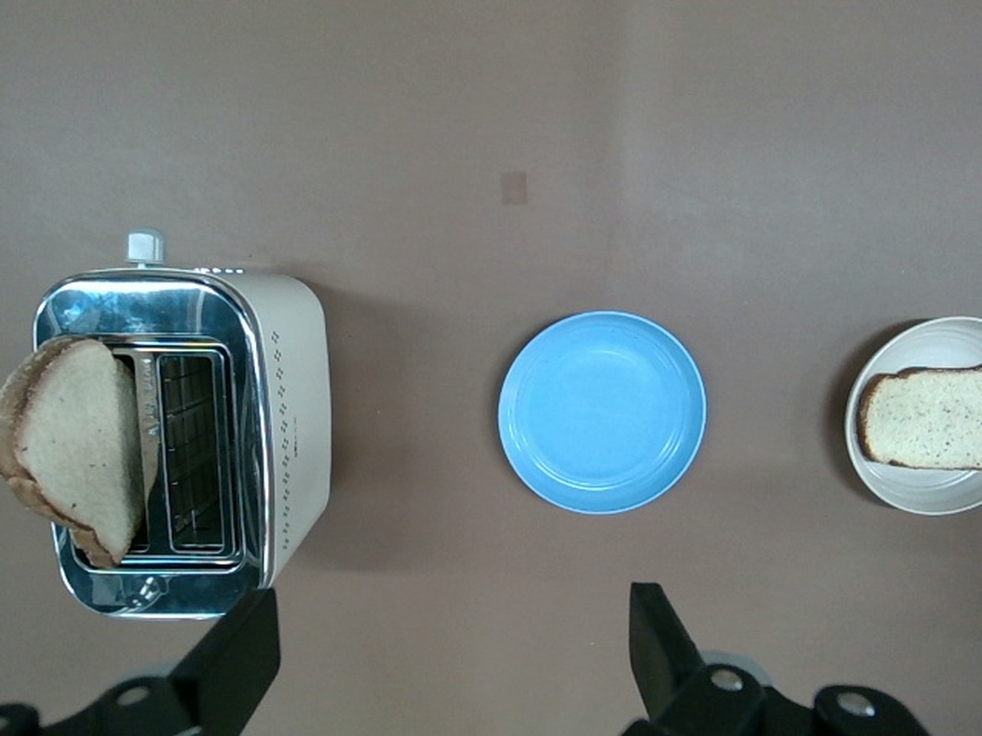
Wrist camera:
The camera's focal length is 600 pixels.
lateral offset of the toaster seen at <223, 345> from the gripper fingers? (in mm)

Close to 170 mm left.

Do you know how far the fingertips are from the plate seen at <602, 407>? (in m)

About 0.434 m from the plate seen at <602, 407>.

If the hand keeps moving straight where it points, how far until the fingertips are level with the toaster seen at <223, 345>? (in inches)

It's 9.1 in.

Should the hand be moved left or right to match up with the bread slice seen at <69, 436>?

The answer is left.

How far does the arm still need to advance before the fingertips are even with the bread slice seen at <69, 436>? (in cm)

19.3 cm more.

